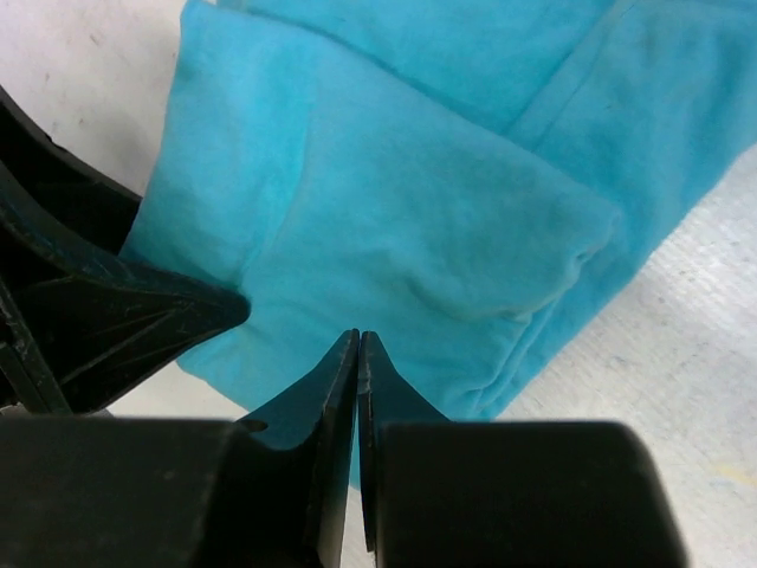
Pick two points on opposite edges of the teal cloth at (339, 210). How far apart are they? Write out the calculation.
Physical size ≈ 21.8 cm
Edge pixels: (140, 210), (688, 210)
Size in the image = 688 - 140 = 548 px
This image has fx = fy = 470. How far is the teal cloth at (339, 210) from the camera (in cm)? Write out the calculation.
Depth = focal length * physical size / size in the image = 470 * 21.8 / 548 = 18.7 cm
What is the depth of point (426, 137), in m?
0.173
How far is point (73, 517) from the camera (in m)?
0.030
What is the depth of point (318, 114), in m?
0.180
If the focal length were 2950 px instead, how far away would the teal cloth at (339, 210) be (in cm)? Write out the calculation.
Depth = focal length * physical size / size in the image = 2950 * 21.8 / 548 = 117.4 cm
